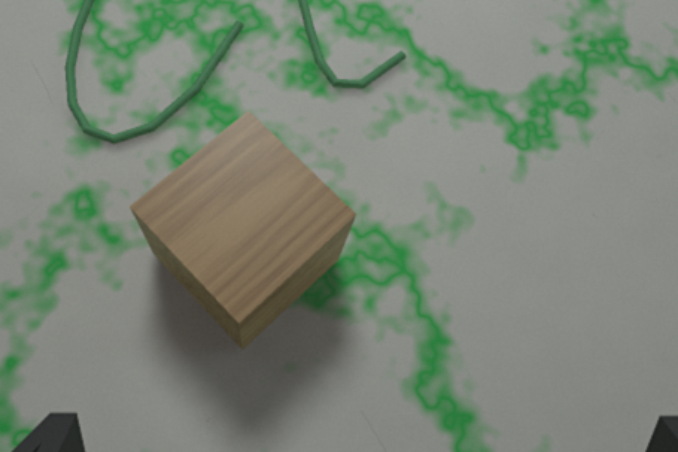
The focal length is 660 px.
Prompt: What is the two-direction offset between the gripper axis and the cube?
Response: 1.0 in to the left; 0.4 in up

Prompt: How far left or right of the fingertips is pixel (412, 419)?
Response: 0.7 in to the right

Prompt: Quick one: depth of the cube?
Response: Around 6.1 in

Prompt: Looking at the image, does pixel (584, 412) sit to the right of the end effector?
Response: Yes

Prompt: Depth of pixel (412, 419) from the viewer?
Response: Around 7.1 in

